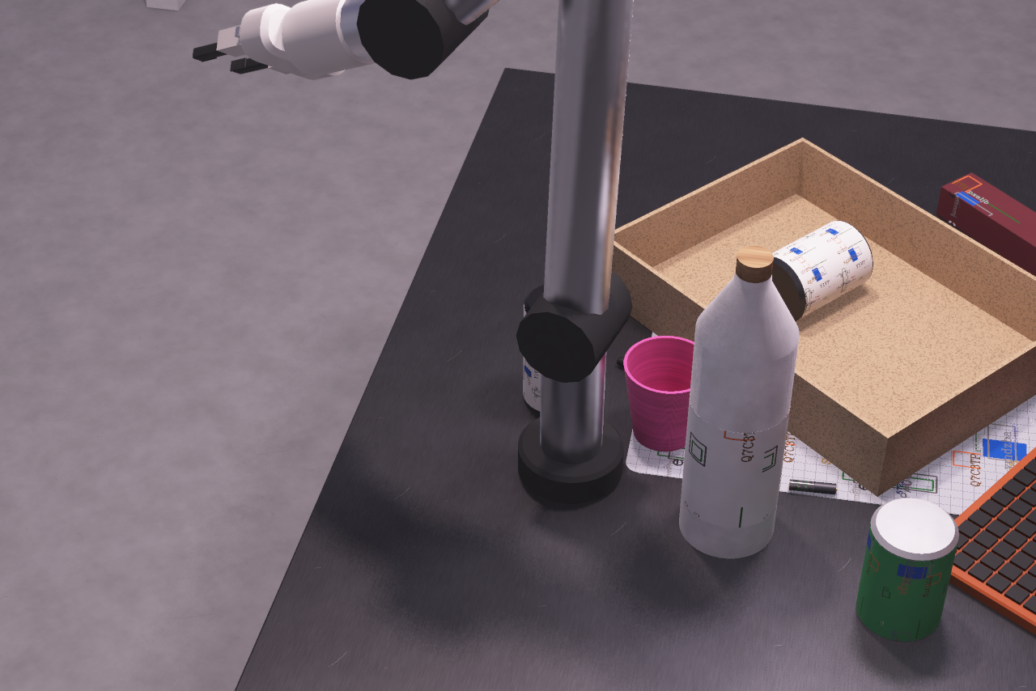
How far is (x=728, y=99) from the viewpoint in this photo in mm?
2283

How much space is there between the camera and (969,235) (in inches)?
81.30

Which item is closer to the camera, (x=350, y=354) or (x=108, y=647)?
(x=108, y=647)

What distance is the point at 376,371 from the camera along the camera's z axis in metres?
1.882

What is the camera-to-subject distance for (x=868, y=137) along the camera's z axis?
87.31 inches

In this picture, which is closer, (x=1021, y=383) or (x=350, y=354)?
(x=1021, y=383)

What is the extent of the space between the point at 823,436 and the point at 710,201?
1.172ft

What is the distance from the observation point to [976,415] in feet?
5.881

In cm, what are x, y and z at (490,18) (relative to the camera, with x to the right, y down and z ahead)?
(-6.1, -71.7, 404.8)

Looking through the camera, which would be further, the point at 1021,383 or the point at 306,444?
the point at 306,444

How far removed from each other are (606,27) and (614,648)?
0.537 meters

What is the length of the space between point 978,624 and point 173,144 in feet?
7.861

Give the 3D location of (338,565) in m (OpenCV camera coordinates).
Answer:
(-0.162, 0.200, 1.674)

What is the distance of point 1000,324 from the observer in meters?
1.938

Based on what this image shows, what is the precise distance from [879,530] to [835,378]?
1.105 ft

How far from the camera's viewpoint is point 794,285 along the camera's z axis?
1.893 m

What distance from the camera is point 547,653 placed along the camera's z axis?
1.595 m

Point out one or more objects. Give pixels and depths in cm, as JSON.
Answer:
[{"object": "battery", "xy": [813, 486], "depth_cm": 174.1}]
